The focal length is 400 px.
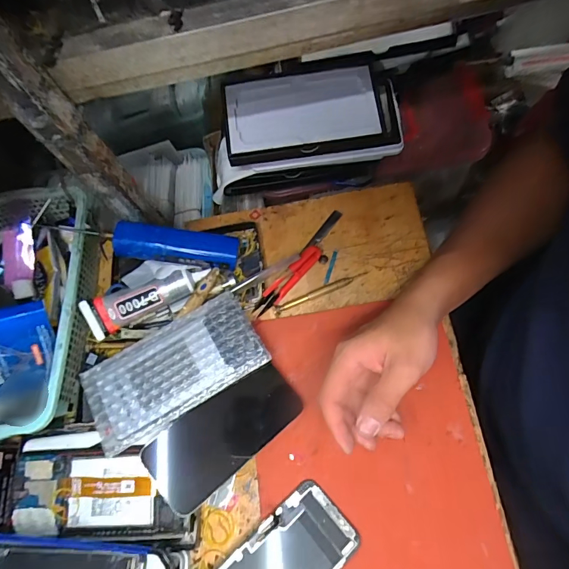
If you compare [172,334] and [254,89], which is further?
[254,89]

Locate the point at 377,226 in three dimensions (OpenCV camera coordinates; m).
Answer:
(0.106, -0.066, 0.458)

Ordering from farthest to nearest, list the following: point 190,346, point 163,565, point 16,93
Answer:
point 190,346
point 163,565
point 16,93

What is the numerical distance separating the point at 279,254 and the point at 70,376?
257mm

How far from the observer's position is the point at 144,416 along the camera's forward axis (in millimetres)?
374

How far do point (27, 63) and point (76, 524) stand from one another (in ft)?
1.238

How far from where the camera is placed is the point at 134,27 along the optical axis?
29.6 centimetres

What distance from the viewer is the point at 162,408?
37.6cm

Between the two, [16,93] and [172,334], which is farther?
[172,334]

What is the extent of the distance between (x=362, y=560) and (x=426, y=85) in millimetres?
522

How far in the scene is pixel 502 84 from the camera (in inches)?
23.56

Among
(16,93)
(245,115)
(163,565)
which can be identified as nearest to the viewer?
(16,93)

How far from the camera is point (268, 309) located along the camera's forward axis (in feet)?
1.448

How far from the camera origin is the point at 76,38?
0.987 ft

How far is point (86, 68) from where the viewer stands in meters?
0.302

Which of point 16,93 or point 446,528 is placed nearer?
point 16,93

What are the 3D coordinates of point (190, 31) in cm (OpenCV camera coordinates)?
(-6.7, -18.0, 28.6)

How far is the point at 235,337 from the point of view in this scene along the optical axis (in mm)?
400

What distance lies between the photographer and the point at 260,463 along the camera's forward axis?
15.22 inches

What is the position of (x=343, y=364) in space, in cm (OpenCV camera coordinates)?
(4.9, 6.6, 33.1)

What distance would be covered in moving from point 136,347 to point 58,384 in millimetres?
76

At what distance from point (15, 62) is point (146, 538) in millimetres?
385

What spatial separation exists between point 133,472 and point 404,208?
39.1 centimetres
